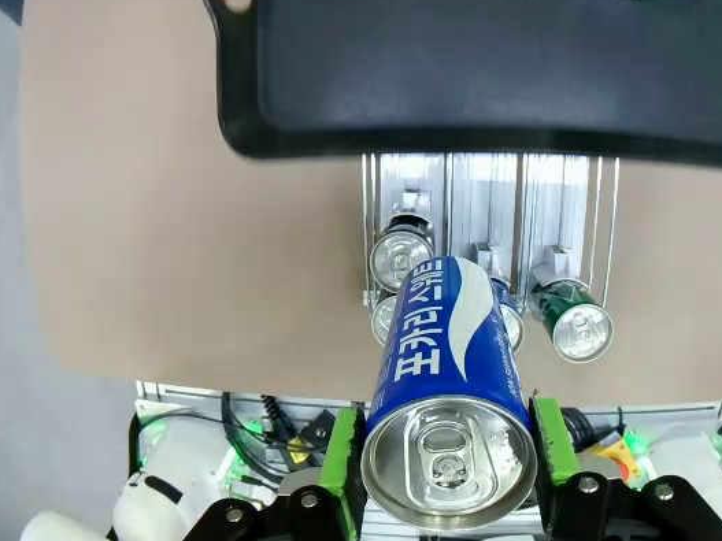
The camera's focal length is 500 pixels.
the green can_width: 4.9 cm.
